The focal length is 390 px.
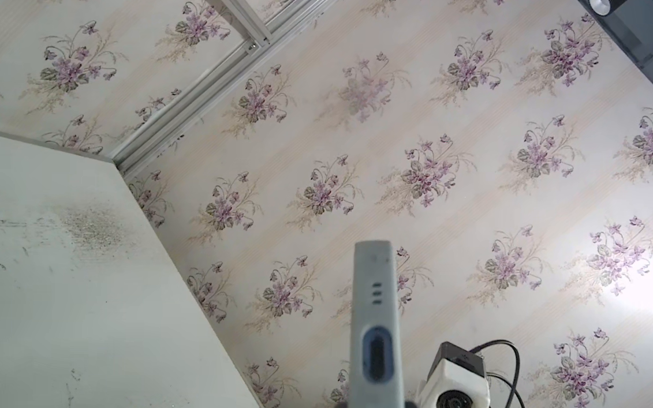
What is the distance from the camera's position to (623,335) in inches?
25.82

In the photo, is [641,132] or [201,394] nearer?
[201,394]

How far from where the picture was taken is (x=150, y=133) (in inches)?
34.69

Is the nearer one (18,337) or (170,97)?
(18,337)

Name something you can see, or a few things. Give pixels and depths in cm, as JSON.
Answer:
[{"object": "phone case", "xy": [376, 337], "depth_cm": 8.0}]

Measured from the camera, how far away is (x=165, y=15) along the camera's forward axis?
0.695 meters

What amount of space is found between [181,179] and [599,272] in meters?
0.870

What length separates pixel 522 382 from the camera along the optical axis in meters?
0.697

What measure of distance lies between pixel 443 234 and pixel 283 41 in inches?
20.19

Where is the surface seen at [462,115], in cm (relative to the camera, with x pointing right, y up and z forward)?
(28.1, 17.0, 76.3)

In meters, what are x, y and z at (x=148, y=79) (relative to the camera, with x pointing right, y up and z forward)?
(-0.329, 0.221, 0.785)

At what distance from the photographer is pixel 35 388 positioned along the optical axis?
0.446 metres

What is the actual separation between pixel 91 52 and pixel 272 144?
0.332 m

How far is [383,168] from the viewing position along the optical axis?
2.605 feet

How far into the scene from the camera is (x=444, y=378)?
0.225 meters

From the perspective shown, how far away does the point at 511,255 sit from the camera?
72.1 centimetres

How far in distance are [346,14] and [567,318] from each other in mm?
727

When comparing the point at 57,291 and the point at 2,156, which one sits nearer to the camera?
the point at 57,291
